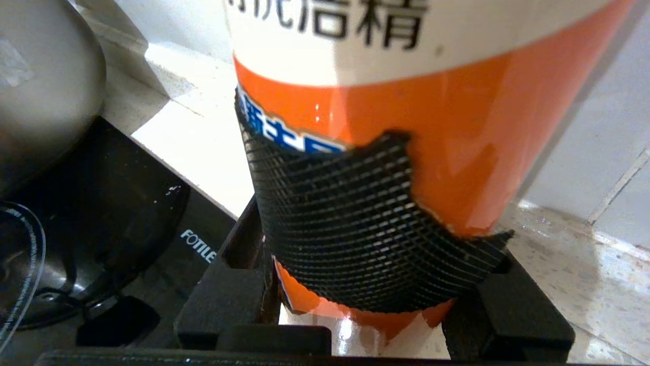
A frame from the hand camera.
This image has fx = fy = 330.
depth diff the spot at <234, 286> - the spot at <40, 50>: -14 centimetres
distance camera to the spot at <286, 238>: 7 centimetres
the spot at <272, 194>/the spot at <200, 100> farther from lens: the spot at <200, 100>
